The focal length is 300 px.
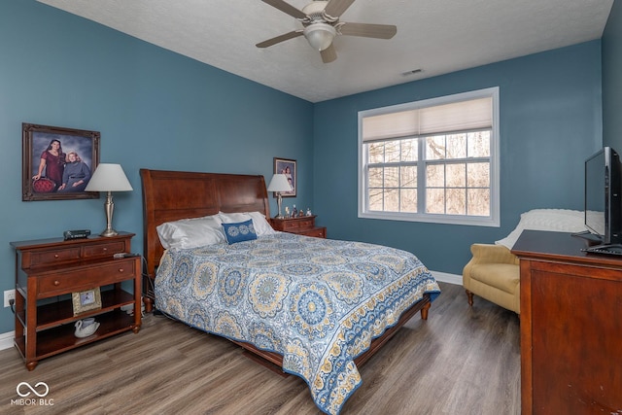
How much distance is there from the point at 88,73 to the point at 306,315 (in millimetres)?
3086

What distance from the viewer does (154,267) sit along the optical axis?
3.29 meters

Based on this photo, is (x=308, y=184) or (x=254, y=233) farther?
(x=308, y=184)

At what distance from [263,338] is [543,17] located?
12.4 feet

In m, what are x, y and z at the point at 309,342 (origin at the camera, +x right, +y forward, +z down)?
(-0.01, 1.86, 0.82)

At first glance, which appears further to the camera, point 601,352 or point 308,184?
point 308,184

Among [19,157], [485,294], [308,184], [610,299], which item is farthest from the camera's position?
[308,184]

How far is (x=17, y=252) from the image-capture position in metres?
2.50

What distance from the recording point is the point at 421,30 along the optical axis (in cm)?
308

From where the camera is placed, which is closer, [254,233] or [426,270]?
[426,270]

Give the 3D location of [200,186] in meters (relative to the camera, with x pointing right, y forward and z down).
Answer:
(-1.38, 3.81, -0.27)

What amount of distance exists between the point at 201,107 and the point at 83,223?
1.90 m

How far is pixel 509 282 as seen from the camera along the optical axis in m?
2.89

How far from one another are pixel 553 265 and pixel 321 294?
47.6 inches

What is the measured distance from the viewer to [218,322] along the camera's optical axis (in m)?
2.45

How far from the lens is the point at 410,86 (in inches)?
180

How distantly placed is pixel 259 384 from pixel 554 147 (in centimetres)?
401

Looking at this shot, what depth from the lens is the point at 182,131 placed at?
12.2 feet

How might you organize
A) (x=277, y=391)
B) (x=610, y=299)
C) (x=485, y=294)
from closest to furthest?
1. (x=610, y=299)
2. (x=277, y=391)
3. (x=485, y=294)

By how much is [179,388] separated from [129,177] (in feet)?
7.36

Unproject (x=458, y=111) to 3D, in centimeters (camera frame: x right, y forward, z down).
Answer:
(204, 421, -133)

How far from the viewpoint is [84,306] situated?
2.53 metres

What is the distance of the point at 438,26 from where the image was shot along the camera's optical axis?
3.01 metres
